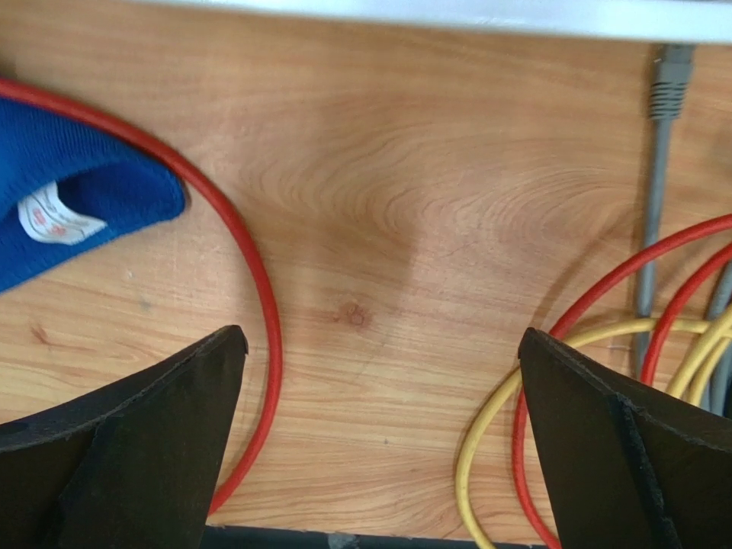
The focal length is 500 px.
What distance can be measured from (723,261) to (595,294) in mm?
60

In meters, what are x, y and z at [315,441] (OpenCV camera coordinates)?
(-0.024, 0.079, 0.235)

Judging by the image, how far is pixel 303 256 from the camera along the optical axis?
8.33 inches

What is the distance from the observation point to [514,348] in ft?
0.76

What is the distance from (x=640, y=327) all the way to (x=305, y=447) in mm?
165

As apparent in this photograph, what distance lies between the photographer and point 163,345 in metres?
0.22

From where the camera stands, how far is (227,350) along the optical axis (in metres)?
0.13

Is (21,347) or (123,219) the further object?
(21,347)

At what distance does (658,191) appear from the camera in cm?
20.9

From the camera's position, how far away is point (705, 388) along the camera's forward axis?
240 millimetres

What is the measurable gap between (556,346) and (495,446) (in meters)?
0.14

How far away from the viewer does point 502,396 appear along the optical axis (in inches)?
9.11

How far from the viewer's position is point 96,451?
7.4 cm

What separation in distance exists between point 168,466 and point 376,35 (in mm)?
167

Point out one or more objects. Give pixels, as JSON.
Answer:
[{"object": "long red cable", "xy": [262, 297]}]

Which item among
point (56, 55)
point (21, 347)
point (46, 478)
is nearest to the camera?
point (46, 478)

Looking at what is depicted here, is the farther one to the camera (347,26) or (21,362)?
(21,362)

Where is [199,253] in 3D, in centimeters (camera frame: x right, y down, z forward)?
(-6.9, -0.9, 20.7)
